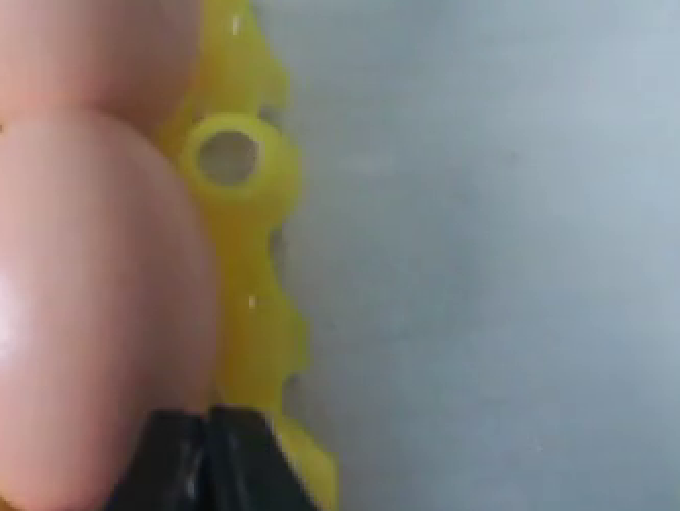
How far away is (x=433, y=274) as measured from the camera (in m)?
0.19

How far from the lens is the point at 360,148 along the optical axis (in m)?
0.20

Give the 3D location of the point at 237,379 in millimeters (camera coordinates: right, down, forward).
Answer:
(-16, 20, 159)

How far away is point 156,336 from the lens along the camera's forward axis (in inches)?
4.77

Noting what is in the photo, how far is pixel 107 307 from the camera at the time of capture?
11.8 centimetres

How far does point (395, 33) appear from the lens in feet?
0.67

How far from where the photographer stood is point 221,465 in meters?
0.10

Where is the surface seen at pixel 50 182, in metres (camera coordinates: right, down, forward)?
(-0.036, -0.009, 0.122)

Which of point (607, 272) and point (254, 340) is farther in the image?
point (607, 272)

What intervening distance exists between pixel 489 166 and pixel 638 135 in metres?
0.03

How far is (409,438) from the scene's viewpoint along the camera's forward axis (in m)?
0.18

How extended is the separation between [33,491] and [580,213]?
116 mm

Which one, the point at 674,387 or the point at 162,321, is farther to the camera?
the point at 674,387

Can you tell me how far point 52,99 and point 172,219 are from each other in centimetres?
2.4

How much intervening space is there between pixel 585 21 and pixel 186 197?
0.10 m

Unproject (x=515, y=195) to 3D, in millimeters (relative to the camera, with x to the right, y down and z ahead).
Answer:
(33, -11, 195)

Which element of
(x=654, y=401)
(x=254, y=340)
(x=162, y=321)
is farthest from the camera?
(x=654, y=401)

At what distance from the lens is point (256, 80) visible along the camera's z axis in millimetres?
176

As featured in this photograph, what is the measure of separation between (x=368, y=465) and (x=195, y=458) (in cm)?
8.5

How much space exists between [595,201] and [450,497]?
0.06 metres

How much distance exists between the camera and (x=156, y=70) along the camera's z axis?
0.14 meters

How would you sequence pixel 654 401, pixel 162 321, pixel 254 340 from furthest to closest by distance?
pixel 654 401
pixel 254 340
pixel 162 321

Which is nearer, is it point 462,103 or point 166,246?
point 166,246
